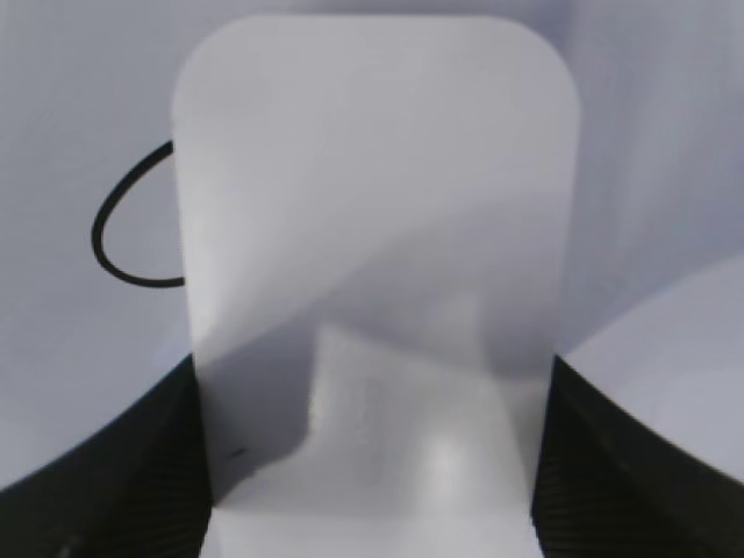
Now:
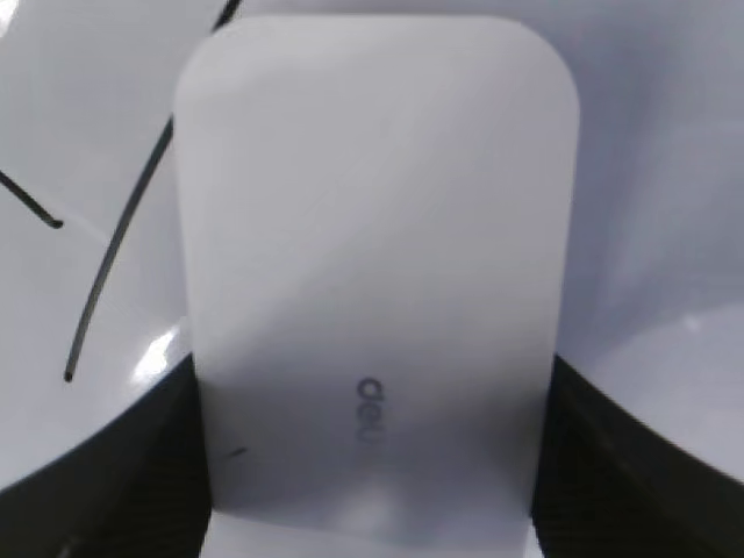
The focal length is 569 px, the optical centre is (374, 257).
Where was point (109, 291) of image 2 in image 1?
out of view
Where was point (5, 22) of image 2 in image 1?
out of view
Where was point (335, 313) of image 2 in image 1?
out of view
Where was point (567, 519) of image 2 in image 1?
on the gripper
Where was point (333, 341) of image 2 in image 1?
out of view
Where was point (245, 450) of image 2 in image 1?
moved
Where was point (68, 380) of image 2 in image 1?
out of view
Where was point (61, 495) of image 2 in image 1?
on the gripper
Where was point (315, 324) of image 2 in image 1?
out of view
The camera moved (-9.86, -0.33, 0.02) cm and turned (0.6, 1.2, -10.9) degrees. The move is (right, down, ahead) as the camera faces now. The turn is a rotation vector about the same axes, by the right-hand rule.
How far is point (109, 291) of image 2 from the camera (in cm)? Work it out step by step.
In image 1: out of view, so can't triangulate
Depth by eye ~ 15.1 cm
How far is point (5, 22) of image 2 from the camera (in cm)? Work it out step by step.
In image 1: out of view, so can't triangulate
Depth by eye ~ 12.8 cm
